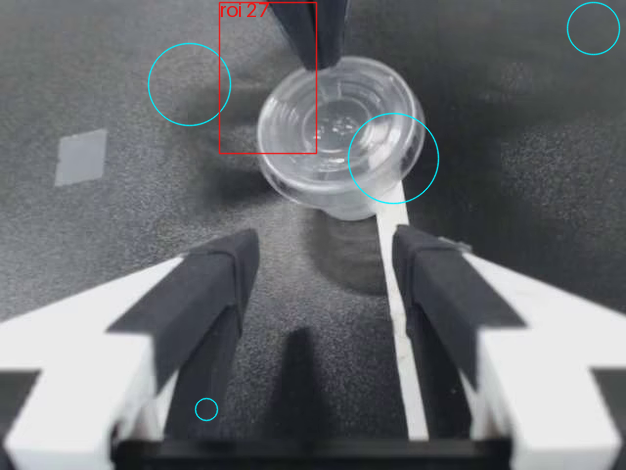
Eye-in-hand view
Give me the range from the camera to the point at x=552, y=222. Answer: Approx. 177 mm
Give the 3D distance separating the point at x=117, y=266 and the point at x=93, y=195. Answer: Approx. 32 mm
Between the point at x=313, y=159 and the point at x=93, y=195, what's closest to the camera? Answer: The point at x=313, y=159
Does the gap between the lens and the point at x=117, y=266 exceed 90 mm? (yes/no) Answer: Yes
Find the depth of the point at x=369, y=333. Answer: Approx. 175 mm
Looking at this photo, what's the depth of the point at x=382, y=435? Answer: Approx. 162 mm
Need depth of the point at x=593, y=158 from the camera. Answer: Approx. 183 mm
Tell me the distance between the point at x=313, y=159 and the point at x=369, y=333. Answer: Approx. 51 mm
